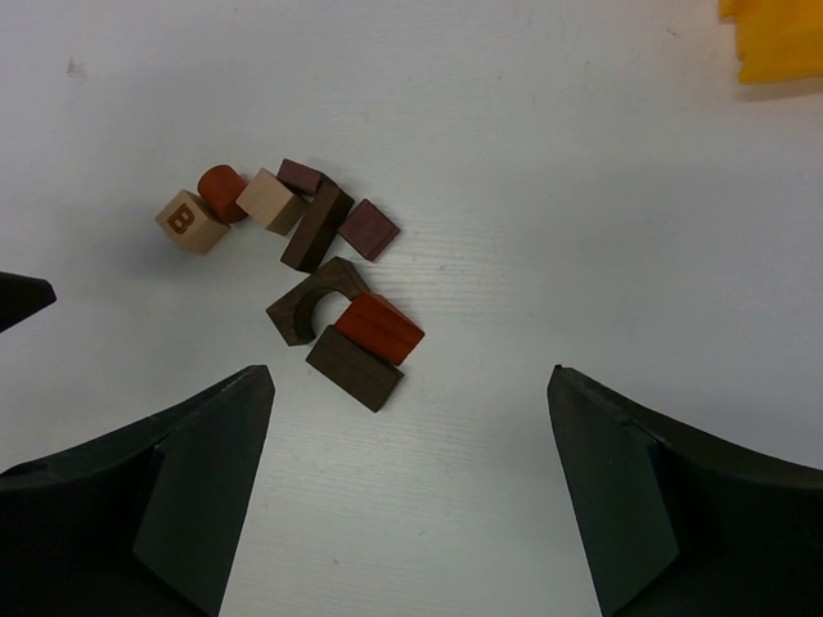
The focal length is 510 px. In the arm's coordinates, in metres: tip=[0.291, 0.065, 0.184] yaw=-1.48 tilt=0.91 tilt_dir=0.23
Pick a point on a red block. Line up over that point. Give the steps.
Red block: at (378, 328)
Spot straight below the gripper: (461, 351)
Gap right in the image ≈ -0.049 m
Gap up in the image ≈ 0.015 m
Image right, in the arm's axes = (cos(yaw), sin(yaw)) = (cos(-1.48), sin(-1.48)) = (0.091, -0.996)
Image up, in the arm's axes = (-sin(yaw), cos(yaw)) = (0.996, 0.091)
Move = gap right · image right + gap up · image up = -0.049 · (0.091, -0.996) + 0.015 · (0.996, 0.091) = (0.010, 0.050) m
Goal = tip + move = (0.291, 0.065) + (0.010, 0.050) = (0.301, 0.115) m
Distance to move = √(0.010² + 0.050²) = 0.051 m
Already lined up (within 0.02 m)? 0.051 ≥ 0.02, so no
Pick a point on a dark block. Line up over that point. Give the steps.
Dark block: at (355, 368)
Spot straight below the gripper: (461, 351)
Gap right in the image ≈ -0.066 m
Gap up in the image ≈ -0.010 m
Image right, in the arm's axes = (cos(yaw), sin(yaw)) = (cos(-1.48), sin(-1.48)) = (0.091, -0.996)
Image up, in the arm's axes = (-sin(yaw), cos(yaw)) = (0.996, 0.091)
Move = gap right · image right + gap up · image up = -0.066 · (0.091, -0.996) + (-0.010) · (0.996, 0.091) = (-0.016, 0.065) m
Goal = tip + move = (0.291, 0.065) + (-0.016, 0.065) = (0.275, 0.130) m
Distance to move = √((-0.016)² + 0.065²) = 0.067 m
Already lined up (within 0.02 m)? 0.067 ≥ 0.02, so no
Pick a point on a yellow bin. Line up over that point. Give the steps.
Yellow bin: at (778, 39)
Spot straight below the gripper: (461, 351)
Gap right in the image ≈ 0.172 m
Gap up in the image ≈ 0.166 m
Image right, in the arm's axes = (cos(yaw), sin(yaw)) = (cos(-1.48), sin(-1.48)) = (0.091, -0.996)
Image up, in the arm's axes = (-sin(yaw), cos(yaw)) = (0.996, 0.091)
Move = gap right · image right + gap up · image up = 0.172 · (0.091, -0.996) + 0.166 · (0.996, 0.091) = (0.181, -0.156) m
Goal = tip + move = (0.291, 0.065) + (0.181, -0.156) = (0.472, -0.091) m
Distance to move = √(0.181² + (-0.156)²) = 0.239 m
Already lined up (within 0.02 m)? 0.239 ≥ 0.02, so no
